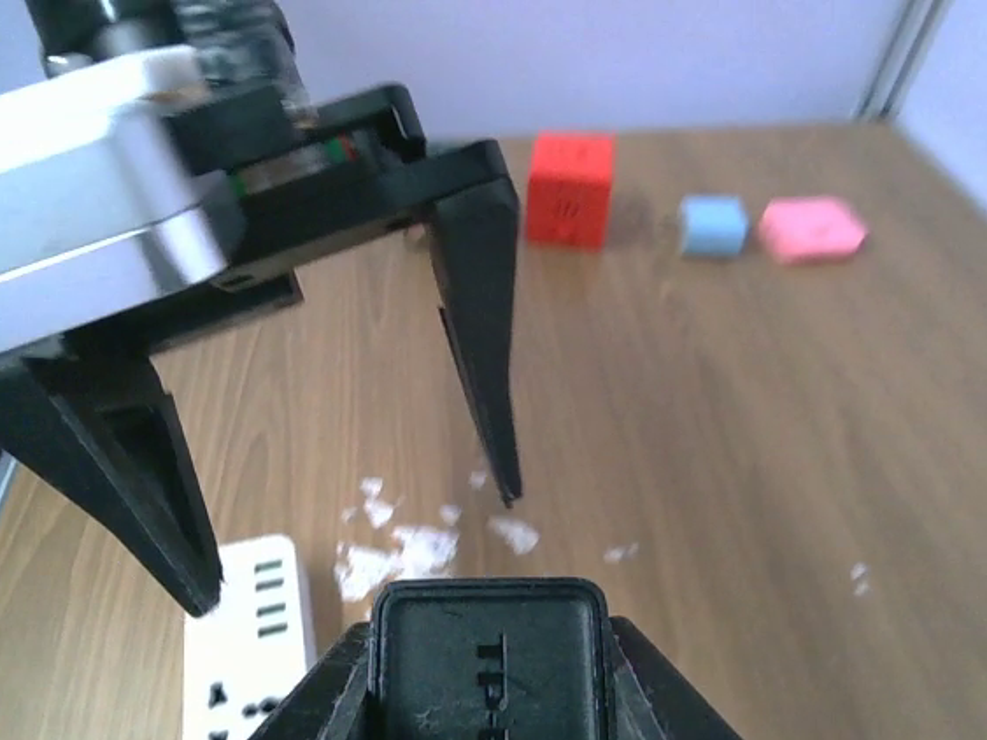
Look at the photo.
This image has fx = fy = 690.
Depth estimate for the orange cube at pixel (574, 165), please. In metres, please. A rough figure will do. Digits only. 0.48
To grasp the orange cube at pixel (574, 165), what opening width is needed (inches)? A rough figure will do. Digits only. 2
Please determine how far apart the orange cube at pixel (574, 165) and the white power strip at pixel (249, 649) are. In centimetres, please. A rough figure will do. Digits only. 37
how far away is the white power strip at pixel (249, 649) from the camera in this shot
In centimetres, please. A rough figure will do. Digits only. 28
